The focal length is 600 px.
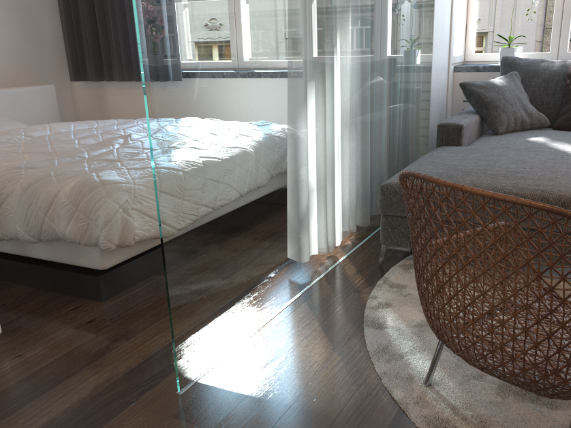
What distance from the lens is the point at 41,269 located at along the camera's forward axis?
272 cm

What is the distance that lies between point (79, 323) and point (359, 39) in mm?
1790

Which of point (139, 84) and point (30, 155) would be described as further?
point (139, 84)

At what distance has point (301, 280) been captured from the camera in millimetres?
2588

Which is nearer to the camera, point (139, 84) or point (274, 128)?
point (274, 128)

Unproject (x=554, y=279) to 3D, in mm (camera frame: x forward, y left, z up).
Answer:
(2619, -1185, -288)

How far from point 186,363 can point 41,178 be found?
1147mm

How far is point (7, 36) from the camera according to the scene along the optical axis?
4.99 m

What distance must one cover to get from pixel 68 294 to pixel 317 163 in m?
1.25

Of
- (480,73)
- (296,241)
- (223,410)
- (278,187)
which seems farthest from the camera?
(480,73)

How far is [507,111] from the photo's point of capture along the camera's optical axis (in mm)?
3793

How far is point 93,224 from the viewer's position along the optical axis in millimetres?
2442

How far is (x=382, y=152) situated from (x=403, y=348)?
153 cm

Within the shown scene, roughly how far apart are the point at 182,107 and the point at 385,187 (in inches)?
50.1

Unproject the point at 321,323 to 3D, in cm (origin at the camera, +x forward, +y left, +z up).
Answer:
(231, -14, -43)

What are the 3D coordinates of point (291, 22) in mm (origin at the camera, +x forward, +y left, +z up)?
(2295, -25, 708)

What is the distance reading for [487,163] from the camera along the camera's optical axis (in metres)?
2.93

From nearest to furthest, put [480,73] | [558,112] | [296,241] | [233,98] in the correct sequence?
[233,98], [296,241], [558,112], [480,73]

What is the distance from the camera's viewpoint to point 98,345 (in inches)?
87.1

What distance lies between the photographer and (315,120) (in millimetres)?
2555

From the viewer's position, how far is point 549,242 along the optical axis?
4.07 ft

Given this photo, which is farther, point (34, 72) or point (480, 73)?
point (34, 72)

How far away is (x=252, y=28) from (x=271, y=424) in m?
1.27
